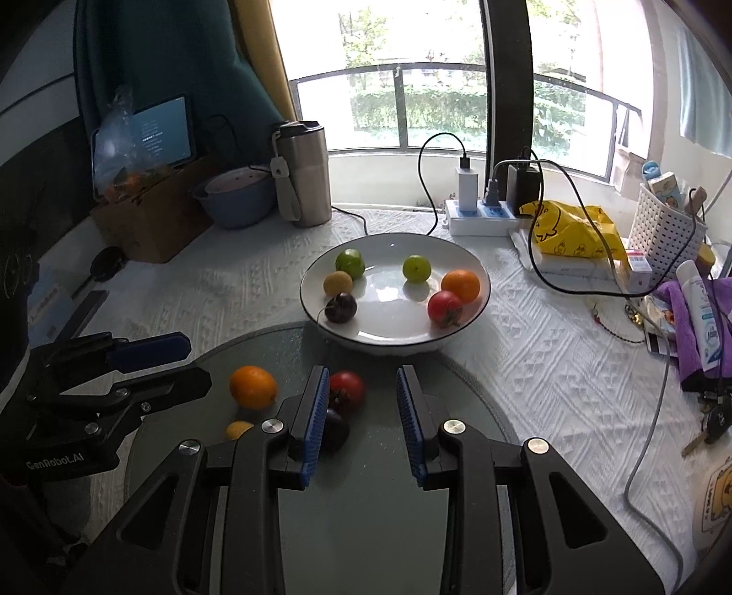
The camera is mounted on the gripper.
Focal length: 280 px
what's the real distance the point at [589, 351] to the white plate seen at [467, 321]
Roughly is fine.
129 millimetres

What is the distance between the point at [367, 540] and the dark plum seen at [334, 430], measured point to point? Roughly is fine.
75 millimetres

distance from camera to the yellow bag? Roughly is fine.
241 millimetres

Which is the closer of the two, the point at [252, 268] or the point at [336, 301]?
The point at [336, 301]

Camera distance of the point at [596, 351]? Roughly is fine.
189 millimetres

